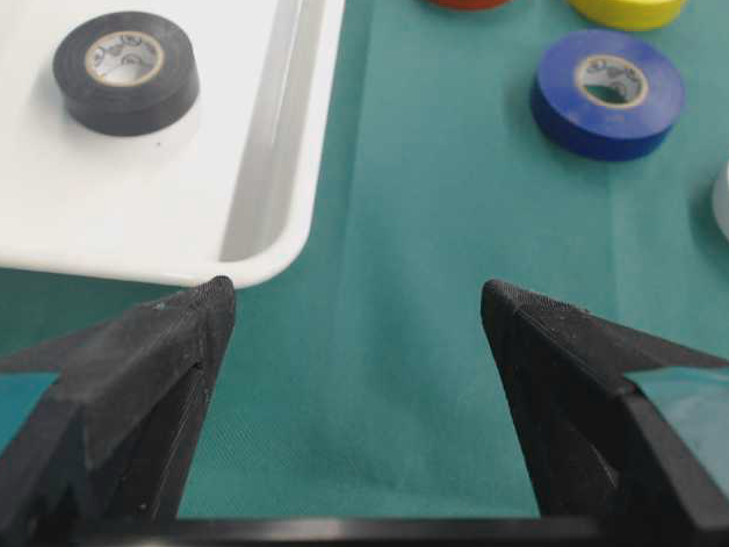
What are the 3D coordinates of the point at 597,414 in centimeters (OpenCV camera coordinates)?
(3.2, 1.9, 10.3)

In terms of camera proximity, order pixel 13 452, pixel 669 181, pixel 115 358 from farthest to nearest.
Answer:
pixel 669 181, pixel 115 358, pixel 13 452

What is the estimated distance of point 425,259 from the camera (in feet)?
1.095

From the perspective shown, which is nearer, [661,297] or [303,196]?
[303,196]

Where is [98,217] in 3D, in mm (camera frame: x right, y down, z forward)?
(-120, -25, 331)

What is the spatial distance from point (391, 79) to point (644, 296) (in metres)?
0.168

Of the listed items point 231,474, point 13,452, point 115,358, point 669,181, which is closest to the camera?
point 13,452

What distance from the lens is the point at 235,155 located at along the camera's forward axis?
13.89 inches

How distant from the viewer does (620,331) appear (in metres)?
0.122

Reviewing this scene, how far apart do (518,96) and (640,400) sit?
317 mm

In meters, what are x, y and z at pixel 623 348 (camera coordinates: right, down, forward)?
(0.039, 0.011, 0.112)

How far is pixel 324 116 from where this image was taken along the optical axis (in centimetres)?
31.8

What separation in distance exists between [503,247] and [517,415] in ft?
0.666

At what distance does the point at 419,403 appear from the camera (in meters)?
0.300

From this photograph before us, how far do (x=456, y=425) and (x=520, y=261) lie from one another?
0.277 feet

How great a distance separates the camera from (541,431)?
0.134 metres

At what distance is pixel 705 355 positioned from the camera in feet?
0.359

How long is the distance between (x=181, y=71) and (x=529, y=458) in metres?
0.278

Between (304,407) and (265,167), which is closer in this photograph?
(304,407)

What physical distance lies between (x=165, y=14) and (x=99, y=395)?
13.59 inches

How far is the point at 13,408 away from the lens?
0.092 m

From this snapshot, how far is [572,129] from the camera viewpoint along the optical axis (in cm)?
36.1
